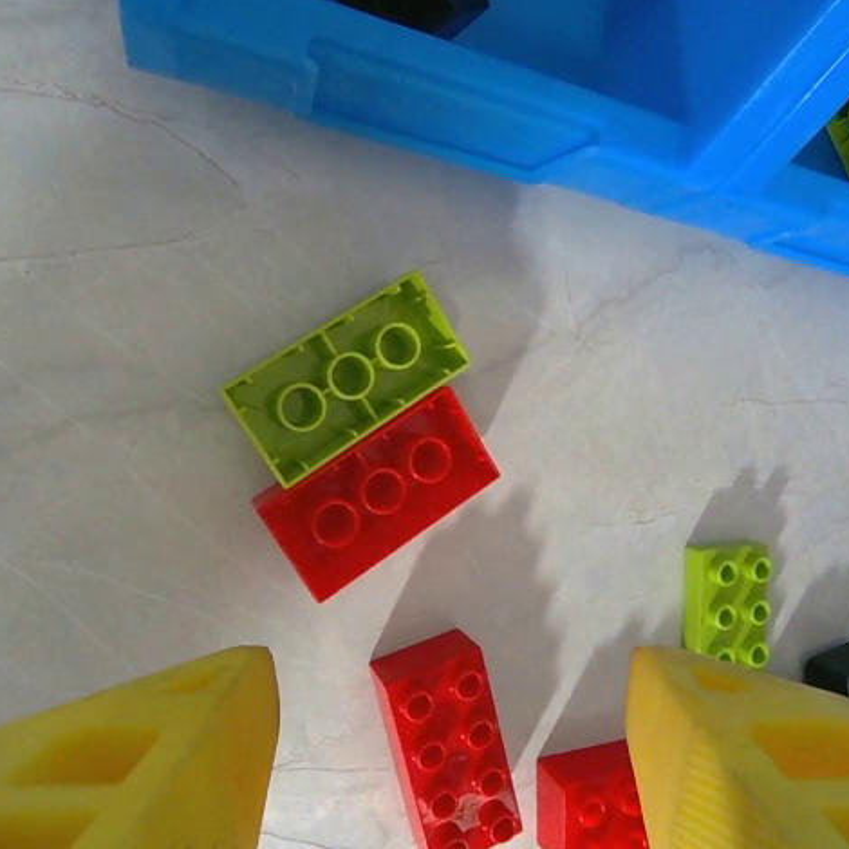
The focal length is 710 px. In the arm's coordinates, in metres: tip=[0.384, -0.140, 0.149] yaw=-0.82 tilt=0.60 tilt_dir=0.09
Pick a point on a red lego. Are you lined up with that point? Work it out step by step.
Red lego: at (432, 685)
Spot straight below the gripper: (296, 551)
Error right in the image ≈ 0.040 m
Error up in the image ≈ -0.043 m
Image right, in the arm's axes = (cos(yaw), sin(yaw)) = (cos(-0.82), sin(-0.82)) = (0.682, -0.731)
Image up, in the arm's axes = (-sin(yaw), cos(yaw)) = (0.731, 0.682)
Move = error right × image right + error up × image up = 0.040 × (0.682, -0.731) + (-0.043) × (0.731, 0.682) = (-0.004, -0.059) m
New position = tip + move = (0.384, -0.140) + (-0.004, -0.059) = (0.380, -0.199) m
Distance to move = √((-0.004)² + (-0.059)²) = 0.059 m
Lined up (within 0.02 m)? 0.059 ≥ 0.02, so no
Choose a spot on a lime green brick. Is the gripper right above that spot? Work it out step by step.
Lime green brick: at (380, 356)
Spot straight below the gripper: (296, 551)
Error right in the image ≈ 0.023 m
Error up in the image ≈ 0.052 m
Image right, in the arm's axes = (cos(yaw), sin(yaw)) = (cos(-0.82), sin(-0.82)) = (0.682, -0.731)
Image up, in the arm's axes = (-sin(yaw), cos(yaw)) = (0.731, 0.682)
Move = error right × image right + error up × image up = 0.023 × (0.682, -0.731) + 0.052 × (0.731, 0.682) = (0.054, 0.019) m
New position = tip + move = (0.384, -0.140) + (0.054, 0.019) = (0.438, -0.121) m
Distance to move = √(0.054² + 0.019²) = 0.057 m
Lined up (within 0.02 m)? 0.057 ≥ 0.02, so no
